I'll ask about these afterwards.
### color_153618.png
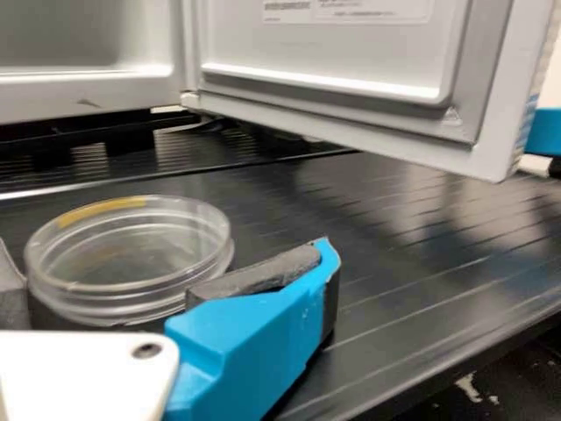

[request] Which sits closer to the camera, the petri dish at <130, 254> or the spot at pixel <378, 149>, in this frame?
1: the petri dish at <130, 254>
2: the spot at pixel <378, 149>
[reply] 1
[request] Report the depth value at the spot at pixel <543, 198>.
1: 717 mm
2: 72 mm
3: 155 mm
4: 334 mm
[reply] 4
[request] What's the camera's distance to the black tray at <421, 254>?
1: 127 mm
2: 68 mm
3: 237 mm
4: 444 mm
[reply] 3
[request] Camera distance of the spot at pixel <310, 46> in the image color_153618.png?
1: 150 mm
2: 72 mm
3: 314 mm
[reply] 3
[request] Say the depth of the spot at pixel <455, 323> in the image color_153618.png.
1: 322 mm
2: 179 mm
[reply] 2
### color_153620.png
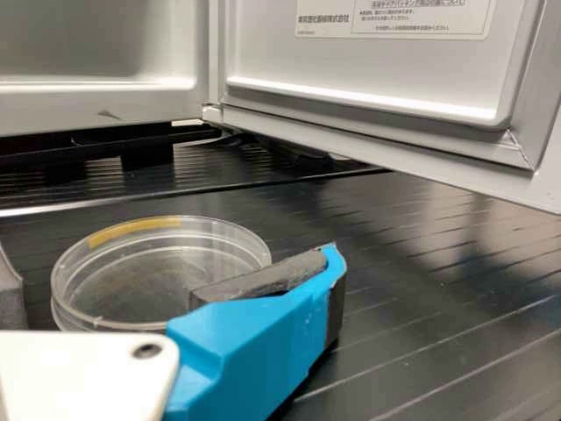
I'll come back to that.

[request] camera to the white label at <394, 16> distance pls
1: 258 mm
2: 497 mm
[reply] 1
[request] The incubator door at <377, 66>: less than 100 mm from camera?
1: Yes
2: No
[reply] 2
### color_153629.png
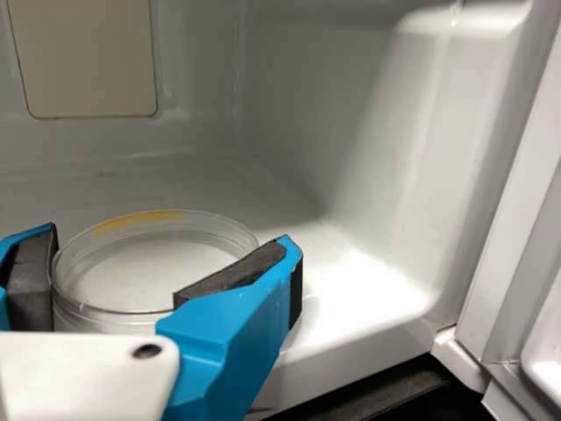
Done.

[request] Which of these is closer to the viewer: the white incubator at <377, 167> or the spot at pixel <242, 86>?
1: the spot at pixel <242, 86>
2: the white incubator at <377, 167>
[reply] 2
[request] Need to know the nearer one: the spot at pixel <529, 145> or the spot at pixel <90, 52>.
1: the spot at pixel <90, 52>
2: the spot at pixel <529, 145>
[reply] 2
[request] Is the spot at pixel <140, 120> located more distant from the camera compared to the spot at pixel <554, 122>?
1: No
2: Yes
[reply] 2
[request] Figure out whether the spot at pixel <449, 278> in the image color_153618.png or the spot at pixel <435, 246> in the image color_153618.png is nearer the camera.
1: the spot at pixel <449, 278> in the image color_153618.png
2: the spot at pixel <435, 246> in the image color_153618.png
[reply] 1
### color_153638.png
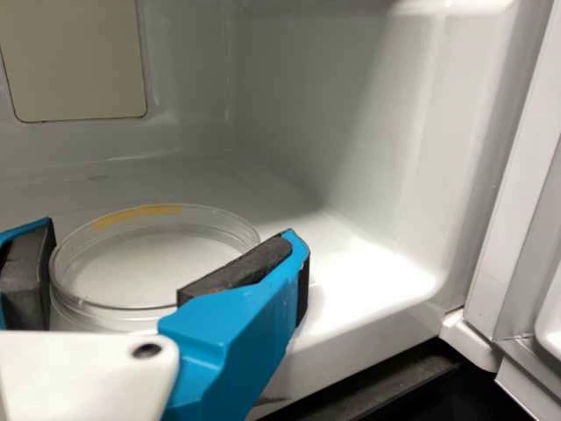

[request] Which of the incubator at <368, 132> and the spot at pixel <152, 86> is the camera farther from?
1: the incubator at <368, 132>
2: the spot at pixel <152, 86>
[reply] 2
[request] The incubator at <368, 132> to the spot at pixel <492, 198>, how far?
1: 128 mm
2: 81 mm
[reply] 2
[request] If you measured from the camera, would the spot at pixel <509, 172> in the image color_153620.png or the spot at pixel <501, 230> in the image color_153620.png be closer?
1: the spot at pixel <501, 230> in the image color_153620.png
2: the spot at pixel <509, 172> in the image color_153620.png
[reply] 2
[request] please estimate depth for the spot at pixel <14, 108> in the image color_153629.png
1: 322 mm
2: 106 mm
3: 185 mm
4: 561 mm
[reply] 1
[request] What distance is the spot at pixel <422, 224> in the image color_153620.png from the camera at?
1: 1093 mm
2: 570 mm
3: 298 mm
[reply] 3
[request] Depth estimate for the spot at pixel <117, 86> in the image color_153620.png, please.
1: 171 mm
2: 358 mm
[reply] 2
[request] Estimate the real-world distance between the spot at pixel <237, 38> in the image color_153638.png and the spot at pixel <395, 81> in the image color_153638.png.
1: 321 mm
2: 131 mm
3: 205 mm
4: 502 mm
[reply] 3
